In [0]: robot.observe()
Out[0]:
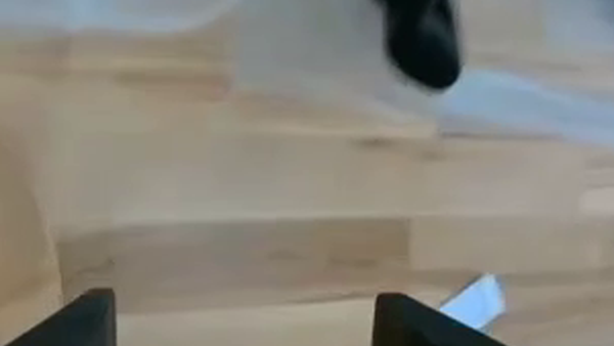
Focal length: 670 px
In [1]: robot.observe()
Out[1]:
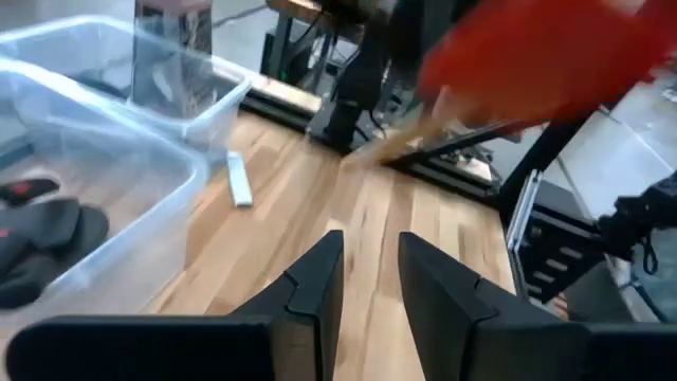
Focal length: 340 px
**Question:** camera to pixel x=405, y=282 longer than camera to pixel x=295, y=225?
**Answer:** no

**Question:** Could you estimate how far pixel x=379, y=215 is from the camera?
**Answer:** 59.3 centimetres

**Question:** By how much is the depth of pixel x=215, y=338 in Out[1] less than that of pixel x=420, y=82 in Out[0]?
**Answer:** 14.3 centimetres

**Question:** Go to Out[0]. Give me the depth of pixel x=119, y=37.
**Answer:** 30.0 centimetres

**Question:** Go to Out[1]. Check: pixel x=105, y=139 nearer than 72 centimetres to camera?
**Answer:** yes

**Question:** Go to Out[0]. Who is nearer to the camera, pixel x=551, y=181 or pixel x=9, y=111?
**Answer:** pixel x=9, y=111

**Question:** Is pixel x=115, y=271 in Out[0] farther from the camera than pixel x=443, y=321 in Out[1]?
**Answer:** yes

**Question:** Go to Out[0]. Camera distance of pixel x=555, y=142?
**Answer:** 44.4 centimetres

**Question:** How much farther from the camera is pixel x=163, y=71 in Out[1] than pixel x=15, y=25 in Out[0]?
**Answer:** 25.1 centimetres

